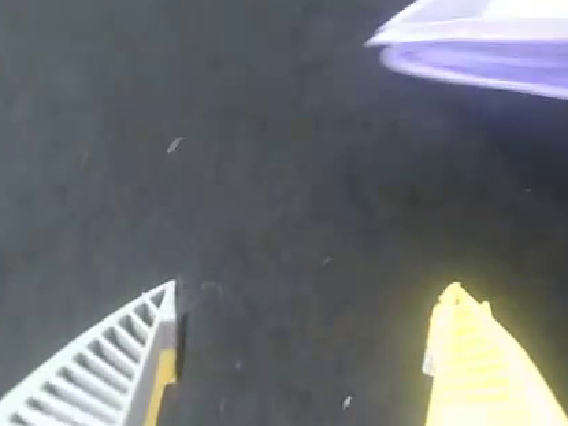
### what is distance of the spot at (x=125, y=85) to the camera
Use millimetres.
About 335 millimetres from the camera.

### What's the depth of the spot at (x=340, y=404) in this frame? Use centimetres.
Its depth is about 26.2 centimetres.

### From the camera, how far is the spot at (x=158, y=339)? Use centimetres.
Looks like 10.7 centimetres.

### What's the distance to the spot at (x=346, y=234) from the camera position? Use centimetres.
Depth: 28.5 centimetres.

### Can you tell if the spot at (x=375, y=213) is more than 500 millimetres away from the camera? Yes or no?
no

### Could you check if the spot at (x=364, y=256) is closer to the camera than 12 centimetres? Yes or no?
no

